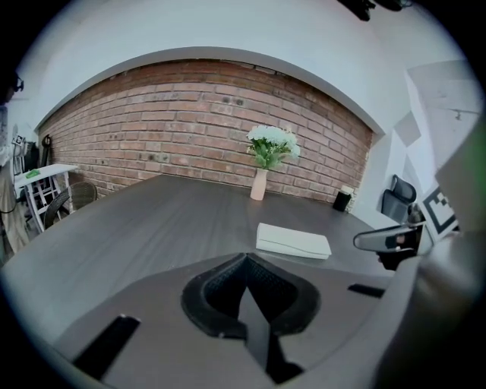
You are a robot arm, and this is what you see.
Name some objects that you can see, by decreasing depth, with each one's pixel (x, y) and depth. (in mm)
- pink vase: [258, 189]; 468 mm
- white flower bouquet: [269, 146]; 362 mm

